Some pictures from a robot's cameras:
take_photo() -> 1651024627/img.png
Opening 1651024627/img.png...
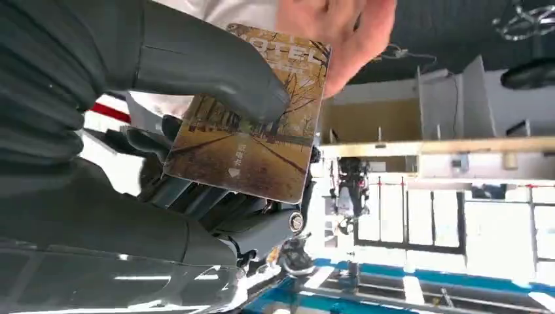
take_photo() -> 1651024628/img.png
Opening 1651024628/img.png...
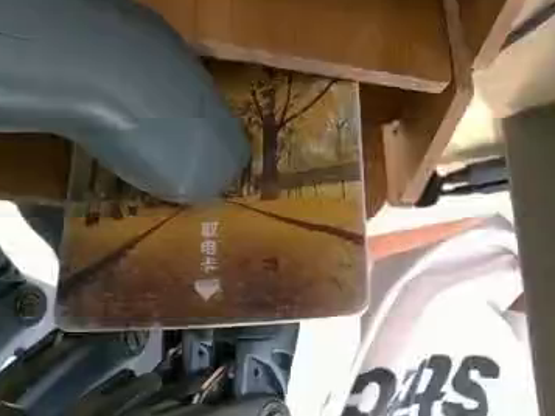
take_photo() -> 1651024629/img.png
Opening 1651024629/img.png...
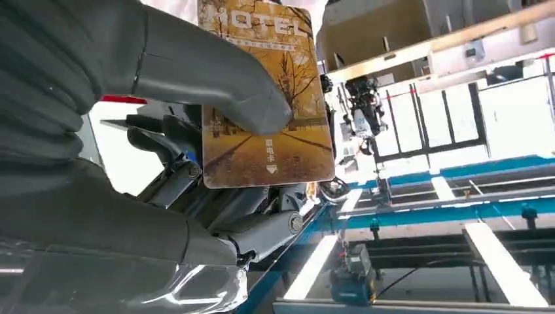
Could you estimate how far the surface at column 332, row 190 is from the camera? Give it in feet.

7.1

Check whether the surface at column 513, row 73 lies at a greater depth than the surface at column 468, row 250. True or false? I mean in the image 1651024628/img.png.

False

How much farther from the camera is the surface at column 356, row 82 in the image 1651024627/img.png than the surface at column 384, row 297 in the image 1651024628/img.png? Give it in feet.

7.5

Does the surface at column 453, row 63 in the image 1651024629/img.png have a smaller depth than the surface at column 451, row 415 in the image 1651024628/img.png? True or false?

False

